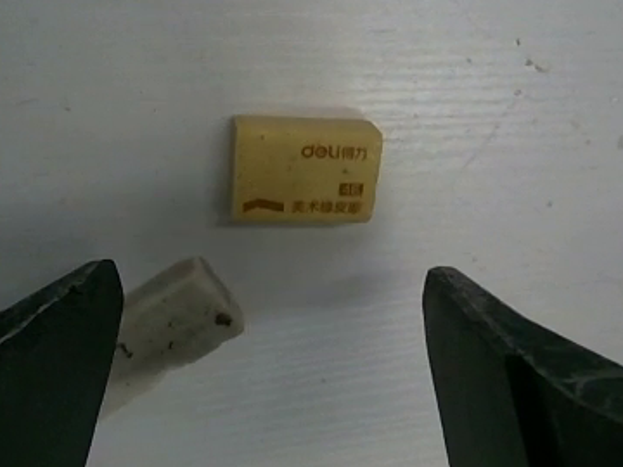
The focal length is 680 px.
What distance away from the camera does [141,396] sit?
0.588 feet

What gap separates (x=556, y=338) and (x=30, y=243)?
11.6 centimetres

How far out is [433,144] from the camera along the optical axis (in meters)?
0.165

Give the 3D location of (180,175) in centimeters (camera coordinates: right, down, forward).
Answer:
(-3.0, -1.3, 15.6)

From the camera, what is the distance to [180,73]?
146 millimetres

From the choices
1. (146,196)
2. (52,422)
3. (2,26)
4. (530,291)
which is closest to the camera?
(52,422)

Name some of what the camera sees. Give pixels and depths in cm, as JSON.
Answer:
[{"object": "yellow eraser", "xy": [303, 172], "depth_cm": 14.9}, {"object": "white eraser", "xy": [177, 313], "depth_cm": 15.8}]

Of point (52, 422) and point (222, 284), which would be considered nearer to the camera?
point (52, 422)

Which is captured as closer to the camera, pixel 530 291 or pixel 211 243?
pixel 211 243

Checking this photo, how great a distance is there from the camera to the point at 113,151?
15.1 cm

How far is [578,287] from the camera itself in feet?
0.627

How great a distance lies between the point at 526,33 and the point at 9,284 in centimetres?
13.5

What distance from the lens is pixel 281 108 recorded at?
6.06 inches

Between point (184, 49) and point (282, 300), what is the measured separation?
67 millimetres

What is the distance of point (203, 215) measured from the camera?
161 millimetres

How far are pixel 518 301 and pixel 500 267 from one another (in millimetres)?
13

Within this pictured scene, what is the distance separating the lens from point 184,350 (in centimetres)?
16.2

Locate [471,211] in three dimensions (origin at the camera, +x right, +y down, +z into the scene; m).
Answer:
(0.041, -0.006, 0.174)
